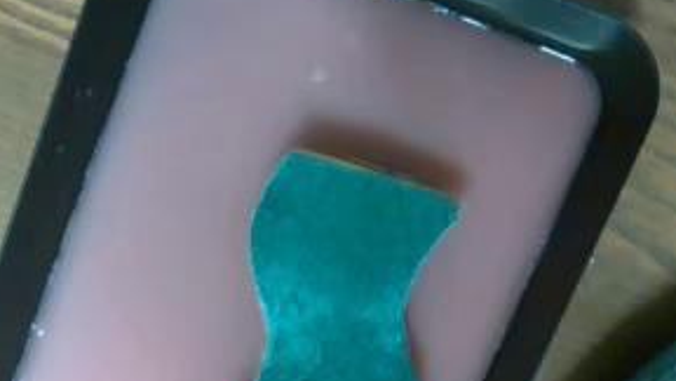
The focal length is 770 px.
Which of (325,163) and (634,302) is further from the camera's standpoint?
(634,302)

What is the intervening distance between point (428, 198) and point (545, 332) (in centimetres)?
6.1

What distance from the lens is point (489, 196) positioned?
0.29 m

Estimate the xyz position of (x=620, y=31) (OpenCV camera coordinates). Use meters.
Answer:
(0.089, -0.049, 0.253)

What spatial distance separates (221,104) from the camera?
0.971 ft

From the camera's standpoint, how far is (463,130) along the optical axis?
29.1cm

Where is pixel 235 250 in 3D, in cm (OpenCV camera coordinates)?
(-4.0, 2.4, 29.6)

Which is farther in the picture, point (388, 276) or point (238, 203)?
point (238, 203)

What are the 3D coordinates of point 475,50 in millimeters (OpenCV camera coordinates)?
(50, -50, 290)

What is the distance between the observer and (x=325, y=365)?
26.7 centimetres

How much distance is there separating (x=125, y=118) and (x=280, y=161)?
63 millimetres

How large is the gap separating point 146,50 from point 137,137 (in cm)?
3.3

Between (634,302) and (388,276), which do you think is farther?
(634,302)

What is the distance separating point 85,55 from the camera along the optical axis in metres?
0.27

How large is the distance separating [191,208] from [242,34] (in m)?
0.07

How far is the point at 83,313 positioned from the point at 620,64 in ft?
0.72

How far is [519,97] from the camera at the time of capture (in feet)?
0.95

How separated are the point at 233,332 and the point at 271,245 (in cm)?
4.9

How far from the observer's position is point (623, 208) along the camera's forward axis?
0.29 m

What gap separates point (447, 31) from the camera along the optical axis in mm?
291

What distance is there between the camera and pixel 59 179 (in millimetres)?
278
